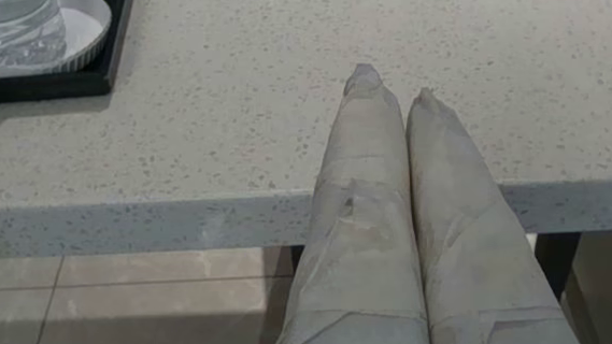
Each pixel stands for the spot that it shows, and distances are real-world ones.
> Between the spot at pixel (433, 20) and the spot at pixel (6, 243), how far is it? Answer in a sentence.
The distance separating the spot at pixel (6, 243) and the spot at pixel (433, 20) is roughly 0.280 meters.
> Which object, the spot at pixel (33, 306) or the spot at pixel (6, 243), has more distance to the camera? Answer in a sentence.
Between the spot at pixel (6, 243) and the spot at pixel (33, 306), the one that lies farther from the camera is the spot at pixel (33, 306).
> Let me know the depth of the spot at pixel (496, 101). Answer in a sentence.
The z-distance from the camera to the spot at pixel (496, 101) is 0.382 meters.
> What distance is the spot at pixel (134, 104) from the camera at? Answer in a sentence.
Seen from the camera, the spot at pixel (134, 104) lies at a depth of 0.395 meters.
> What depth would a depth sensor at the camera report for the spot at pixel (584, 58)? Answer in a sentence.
The spot at pixel (584, 58) lies at roughly 0.406 meters from the camera.
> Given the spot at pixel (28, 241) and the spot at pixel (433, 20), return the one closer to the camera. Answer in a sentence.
Of the spot at pixel (433, 20) and the spot at pixel (28, 241), the one nearer the lens is the spot at pixel (28, 241).
